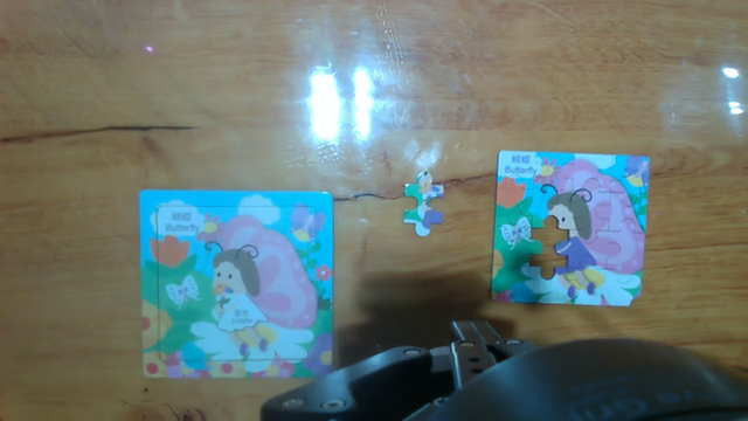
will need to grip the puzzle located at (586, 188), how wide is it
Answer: 0.121 m
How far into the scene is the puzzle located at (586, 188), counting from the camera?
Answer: 0.422 m
